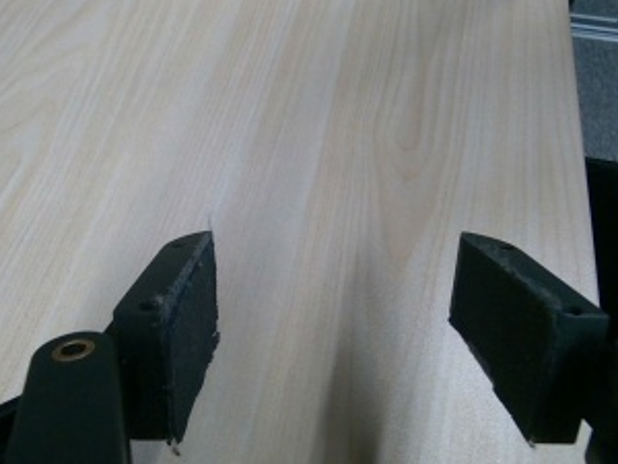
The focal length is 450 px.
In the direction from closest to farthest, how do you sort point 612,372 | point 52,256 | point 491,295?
point 612,372 < point 491,295 < point 52,256

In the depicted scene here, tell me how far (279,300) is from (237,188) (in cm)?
5.0

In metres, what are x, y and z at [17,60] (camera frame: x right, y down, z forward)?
(-0.144, -0.084, 0.216)

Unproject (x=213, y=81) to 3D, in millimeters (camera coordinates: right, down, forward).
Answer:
(-45, -70, 208)

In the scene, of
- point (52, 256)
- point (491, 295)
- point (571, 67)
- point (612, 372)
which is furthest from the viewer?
point (571, 67)

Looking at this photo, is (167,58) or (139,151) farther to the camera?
(167,58)

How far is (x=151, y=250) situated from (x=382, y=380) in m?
0.095

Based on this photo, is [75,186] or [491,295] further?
[75,186]

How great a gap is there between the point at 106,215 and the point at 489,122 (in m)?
0.164

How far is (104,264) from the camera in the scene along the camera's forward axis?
16.4 centimetres

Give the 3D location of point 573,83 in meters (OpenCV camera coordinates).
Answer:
(0.120, -0.067, 0.205)

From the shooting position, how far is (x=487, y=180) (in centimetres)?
18.0

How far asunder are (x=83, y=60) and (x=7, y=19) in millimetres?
59

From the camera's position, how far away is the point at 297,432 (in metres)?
0.137

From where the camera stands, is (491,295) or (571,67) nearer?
(491,295)

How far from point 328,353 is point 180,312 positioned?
0.083m

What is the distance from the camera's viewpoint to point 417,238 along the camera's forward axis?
0.168 metres

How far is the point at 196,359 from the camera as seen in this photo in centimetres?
8.6

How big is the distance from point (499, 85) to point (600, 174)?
17.3 cm

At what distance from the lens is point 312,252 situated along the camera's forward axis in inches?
6.53

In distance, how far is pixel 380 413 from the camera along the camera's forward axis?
0.139 m

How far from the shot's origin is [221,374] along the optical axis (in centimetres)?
14.5

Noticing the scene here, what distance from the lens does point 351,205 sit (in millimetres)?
175
